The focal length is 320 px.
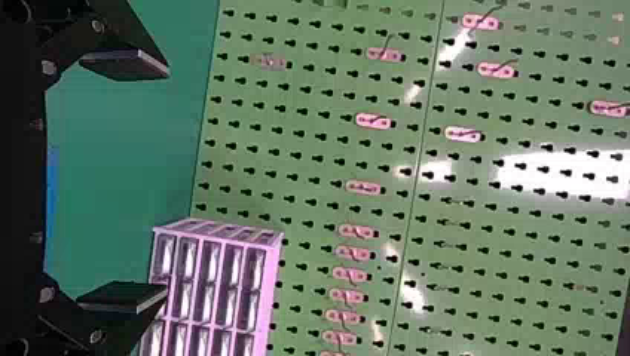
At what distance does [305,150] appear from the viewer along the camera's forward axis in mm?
732

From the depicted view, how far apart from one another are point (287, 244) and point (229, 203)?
0.17m

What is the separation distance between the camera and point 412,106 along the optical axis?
74.5cm

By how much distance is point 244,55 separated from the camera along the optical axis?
2.406 feet

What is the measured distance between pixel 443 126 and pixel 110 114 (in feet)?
2.08

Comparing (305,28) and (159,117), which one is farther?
(305,28)

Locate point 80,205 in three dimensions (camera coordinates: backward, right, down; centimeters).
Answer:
(-41.1, -30.1, 3.3)

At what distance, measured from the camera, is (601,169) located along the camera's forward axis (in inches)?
27.47

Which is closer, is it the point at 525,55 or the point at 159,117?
the point at 159,117

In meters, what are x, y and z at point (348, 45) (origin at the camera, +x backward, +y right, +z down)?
(-0.722, 0.077, -0.305)

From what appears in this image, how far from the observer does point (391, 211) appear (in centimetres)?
72.5

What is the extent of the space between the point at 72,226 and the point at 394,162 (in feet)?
1.94

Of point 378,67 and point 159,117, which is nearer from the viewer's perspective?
point 159,117

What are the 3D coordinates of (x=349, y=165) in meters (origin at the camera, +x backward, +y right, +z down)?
(-0.728, 0.081, -0.034)

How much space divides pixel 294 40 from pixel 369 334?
2.238 feet

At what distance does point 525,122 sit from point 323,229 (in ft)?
1.72

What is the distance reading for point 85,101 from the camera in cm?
39.5

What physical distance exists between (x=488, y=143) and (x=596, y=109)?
0.801 feet

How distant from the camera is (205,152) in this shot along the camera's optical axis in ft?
2.44

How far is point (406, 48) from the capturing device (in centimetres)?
71.5

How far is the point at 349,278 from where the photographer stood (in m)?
0.69
